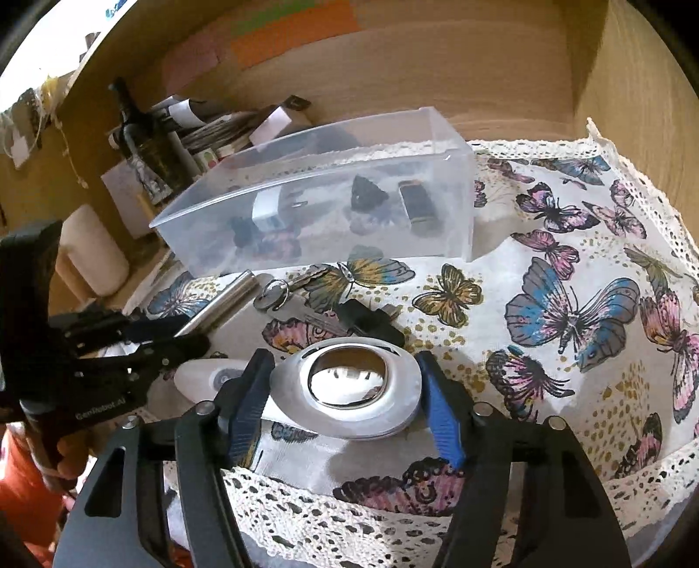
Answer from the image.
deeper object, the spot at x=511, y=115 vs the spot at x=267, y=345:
the spot at x=511, y=115
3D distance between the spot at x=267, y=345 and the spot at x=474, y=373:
12.1 cm
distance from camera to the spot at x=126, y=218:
37.7 cm
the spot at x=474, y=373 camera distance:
11.5 cm
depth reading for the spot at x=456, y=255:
17.0 cm
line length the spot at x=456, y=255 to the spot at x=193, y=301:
22.3 cm
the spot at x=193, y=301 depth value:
22.2 cm
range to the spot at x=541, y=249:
15.2 cm
